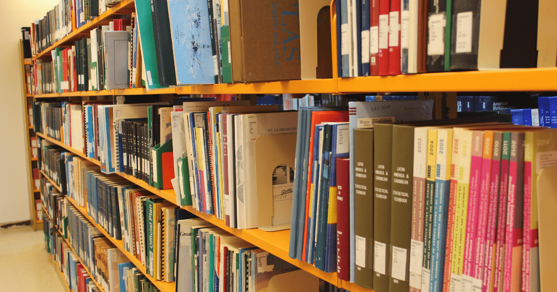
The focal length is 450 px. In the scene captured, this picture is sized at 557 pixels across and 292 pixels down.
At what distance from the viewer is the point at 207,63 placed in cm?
128

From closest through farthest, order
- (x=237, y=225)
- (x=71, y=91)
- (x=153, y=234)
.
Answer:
1. (x=237, y=225)
2. (x=153, y=234)
3. (x=71, y=91)

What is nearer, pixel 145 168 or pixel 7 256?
pixel 145 168

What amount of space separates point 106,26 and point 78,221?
1494mm

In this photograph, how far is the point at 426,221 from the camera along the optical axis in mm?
691

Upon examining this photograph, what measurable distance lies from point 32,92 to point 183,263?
4.28 meters

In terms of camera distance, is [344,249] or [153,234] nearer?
[344,249]

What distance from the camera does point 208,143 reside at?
4.32ft

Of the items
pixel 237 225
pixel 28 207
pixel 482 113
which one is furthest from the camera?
pixel 28 207

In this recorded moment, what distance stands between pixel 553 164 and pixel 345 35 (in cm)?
40

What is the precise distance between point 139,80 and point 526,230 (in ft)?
5.38

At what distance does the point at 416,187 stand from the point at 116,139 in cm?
174

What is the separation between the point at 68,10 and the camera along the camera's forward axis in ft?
9.80

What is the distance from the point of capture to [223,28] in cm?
112

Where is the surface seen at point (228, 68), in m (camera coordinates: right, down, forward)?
(-0.13, -0.20, 1.14)

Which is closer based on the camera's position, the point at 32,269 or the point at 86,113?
the point at 86,113

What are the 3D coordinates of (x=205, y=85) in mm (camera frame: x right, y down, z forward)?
(-222, -185, 1353)

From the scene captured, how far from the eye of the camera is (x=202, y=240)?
1.44 m

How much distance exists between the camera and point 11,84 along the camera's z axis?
16.6 feet

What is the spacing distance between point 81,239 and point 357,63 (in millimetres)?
2774

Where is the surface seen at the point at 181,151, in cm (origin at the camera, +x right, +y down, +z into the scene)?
(-32, 2, 148)

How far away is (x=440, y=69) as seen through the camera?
0.67 meters

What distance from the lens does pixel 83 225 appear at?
2.93m
